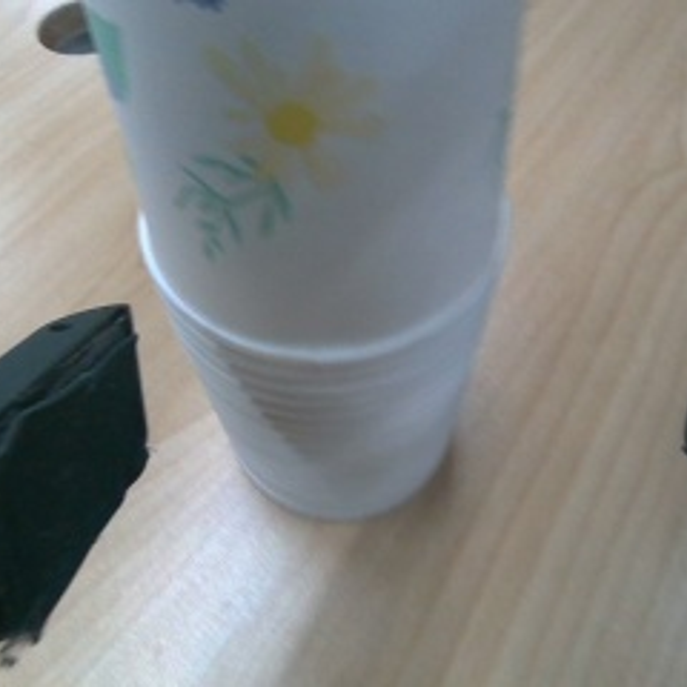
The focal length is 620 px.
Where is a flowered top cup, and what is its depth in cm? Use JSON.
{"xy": [313, 110], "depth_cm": 7.2}
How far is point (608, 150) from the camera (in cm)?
27.2
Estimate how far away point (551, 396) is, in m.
0.210
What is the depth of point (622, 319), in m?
0.226
